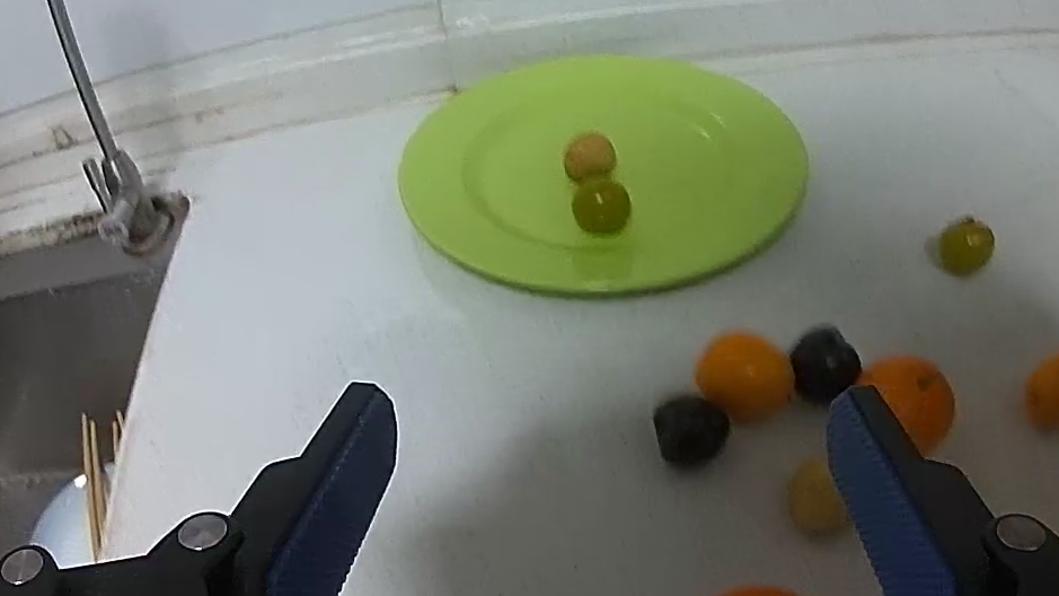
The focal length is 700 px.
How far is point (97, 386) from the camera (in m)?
0.38
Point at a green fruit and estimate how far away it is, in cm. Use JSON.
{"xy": [967, 243], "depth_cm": 30.6}
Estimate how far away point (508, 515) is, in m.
0.23
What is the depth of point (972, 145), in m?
0.41
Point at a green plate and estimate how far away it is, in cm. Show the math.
Position in the image: (709, 156)
Edge pixels: (399, 174), (806, 174)
Apparent span = 806 - 399 = 407 px
Physical span ≈ 21.6 cm
Distance from the camera = focal length * physical span / apparent span = 700 * 21.6 / 407 = 37.1 cm
